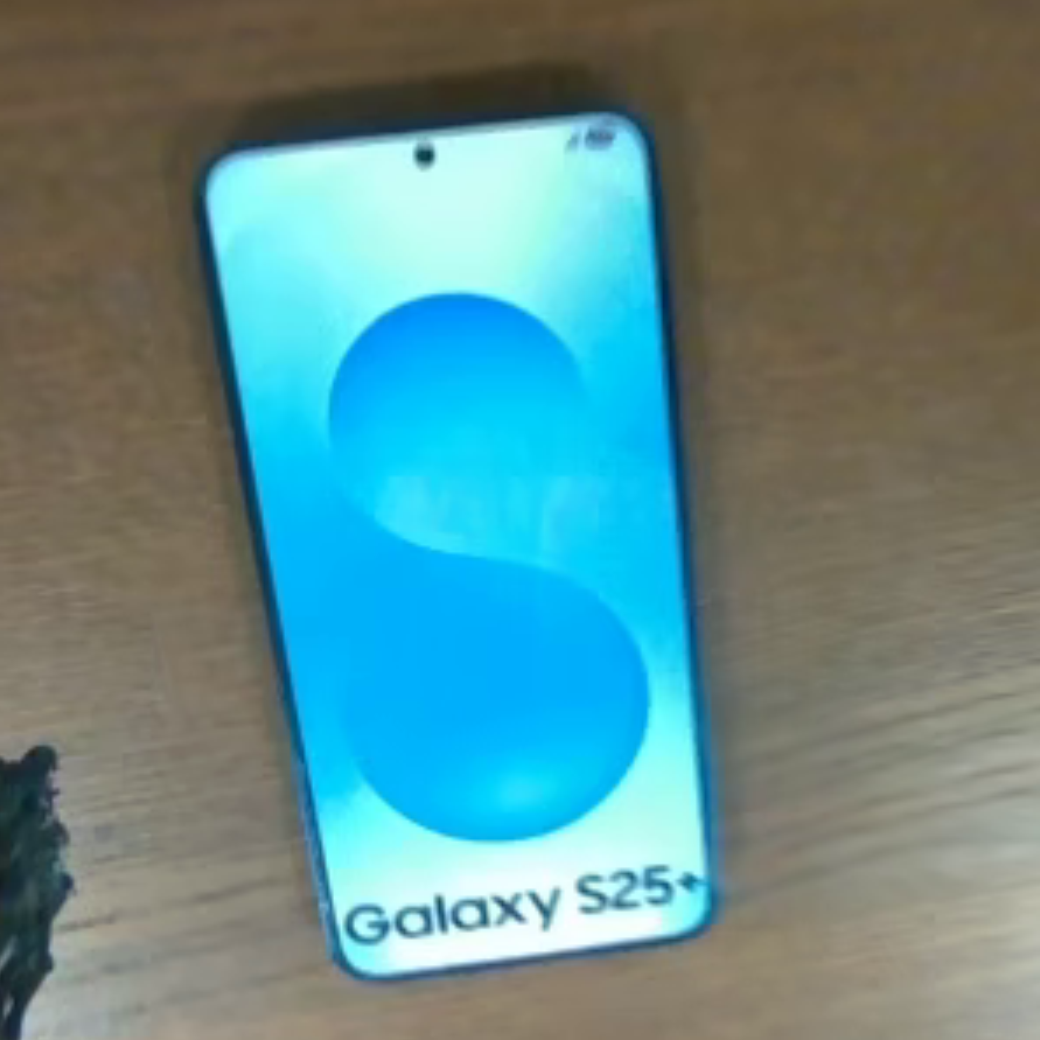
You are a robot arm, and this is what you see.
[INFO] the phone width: 7.5 centimeters
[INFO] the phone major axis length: 15.7 centimeters
